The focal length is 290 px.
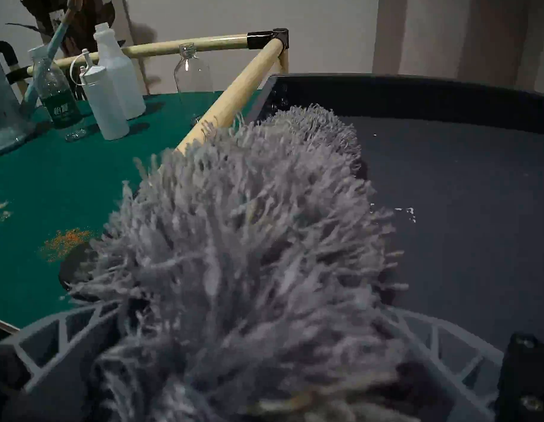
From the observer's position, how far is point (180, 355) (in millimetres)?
66

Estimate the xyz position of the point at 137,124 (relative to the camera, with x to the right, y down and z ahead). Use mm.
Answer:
(-270, -176, 559)

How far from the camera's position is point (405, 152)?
0.323 meters

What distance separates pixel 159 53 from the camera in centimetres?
60.0

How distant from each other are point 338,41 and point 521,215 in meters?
1.286

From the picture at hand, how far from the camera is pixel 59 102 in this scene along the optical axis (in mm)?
480

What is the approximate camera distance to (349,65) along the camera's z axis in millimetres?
1338

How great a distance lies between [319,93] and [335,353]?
360mm

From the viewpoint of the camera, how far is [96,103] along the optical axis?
469 mm

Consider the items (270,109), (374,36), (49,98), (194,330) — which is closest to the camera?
(194,330)

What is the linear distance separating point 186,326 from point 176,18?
5.940 ft

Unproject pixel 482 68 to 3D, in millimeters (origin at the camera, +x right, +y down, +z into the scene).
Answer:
(1106, -744, 1390)

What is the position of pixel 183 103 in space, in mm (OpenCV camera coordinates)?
(-158, -195, 509)

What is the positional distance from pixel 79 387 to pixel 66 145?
604mm

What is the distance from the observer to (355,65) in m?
1.335

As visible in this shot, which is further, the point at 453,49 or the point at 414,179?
the point at 453,49

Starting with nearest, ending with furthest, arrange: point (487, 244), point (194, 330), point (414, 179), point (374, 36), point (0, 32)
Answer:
point (194, 330) < point (487, 244) < point (414, 179) < point (374, 36) < point (0, 32)

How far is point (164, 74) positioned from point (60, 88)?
135.2 cm

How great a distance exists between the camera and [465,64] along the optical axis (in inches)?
55.07

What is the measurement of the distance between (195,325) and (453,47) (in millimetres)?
1814

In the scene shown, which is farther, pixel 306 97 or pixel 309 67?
pixel 309 67

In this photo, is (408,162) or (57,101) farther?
(57,101)

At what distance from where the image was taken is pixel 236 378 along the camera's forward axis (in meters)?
0.063
